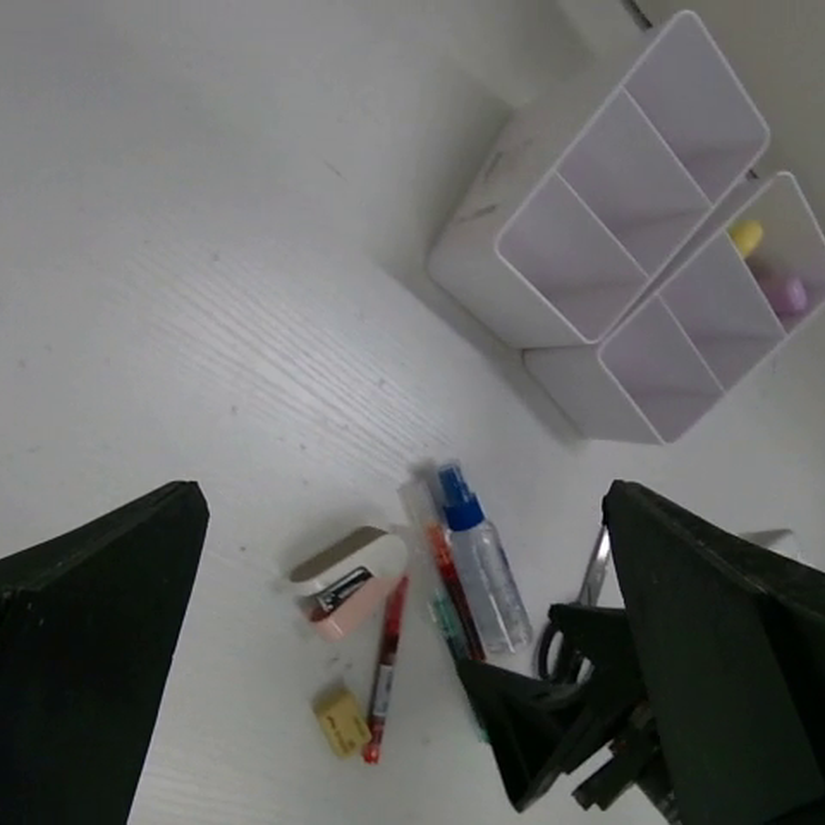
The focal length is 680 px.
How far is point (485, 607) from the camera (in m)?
0.422
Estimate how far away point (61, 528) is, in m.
0.308
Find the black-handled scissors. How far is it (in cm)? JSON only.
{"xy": [561, 666], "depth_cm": 48.0}
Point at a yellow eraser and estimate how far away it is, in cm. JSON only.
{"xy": [341, 717], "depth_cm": 37.6}
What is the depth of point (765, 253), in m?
0.444
